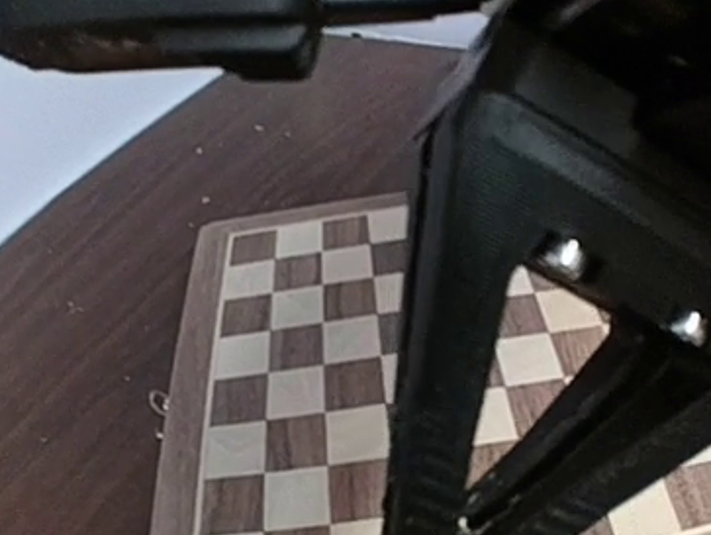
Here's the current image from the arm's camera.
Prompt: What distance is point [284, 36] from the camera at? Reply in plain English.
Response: In this image, the depth of point [284, 36] is roughly 9 cm.

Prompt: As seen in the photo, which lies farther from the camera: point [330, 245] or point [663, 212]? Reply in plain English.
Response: Between point [330, 245] and point [663, 212], the one lying at greater depth is point [330, 245].

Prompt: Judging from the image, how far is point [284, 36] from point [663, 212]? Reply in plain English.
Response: distance from point [284, 36] to point [663, 212] is roughly 5 cm

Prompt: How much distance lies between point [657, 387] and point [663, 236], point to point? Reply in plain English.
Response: The straight-line distance between point [657, 387] and point [663, 236] is 3 cm.

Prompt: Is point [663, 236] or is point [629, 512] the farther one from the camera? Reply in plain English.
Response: Checking point [663, 236] against point [629, 512], the farther from the camera turns out to be point [629, 512].

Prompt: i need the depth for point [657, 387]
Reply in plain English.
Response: The distance from the camera to point [657, 387] is 9 cm.

